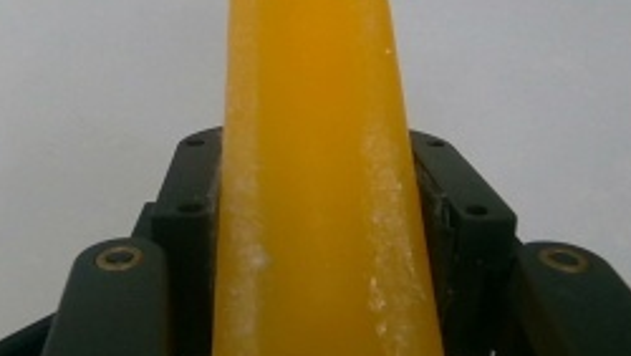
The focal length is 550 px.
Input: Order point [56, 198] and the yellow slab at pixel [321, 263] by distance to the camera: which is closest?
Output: the yellow slab at pixel [321, 263]
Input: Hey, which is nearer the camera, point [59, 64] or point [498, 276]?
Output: point [498, 276]
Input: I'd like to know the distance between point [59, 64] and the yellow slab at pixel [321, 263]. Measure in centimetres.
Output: 15.9 centimeters
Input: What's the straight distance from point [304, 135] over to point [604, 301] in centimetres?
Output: 4.9 centimeters
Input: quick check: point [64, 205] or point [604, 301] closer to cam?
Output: point [604, 301]
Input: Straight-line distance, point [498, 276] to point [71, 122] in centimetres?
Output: 15.9 centimeters
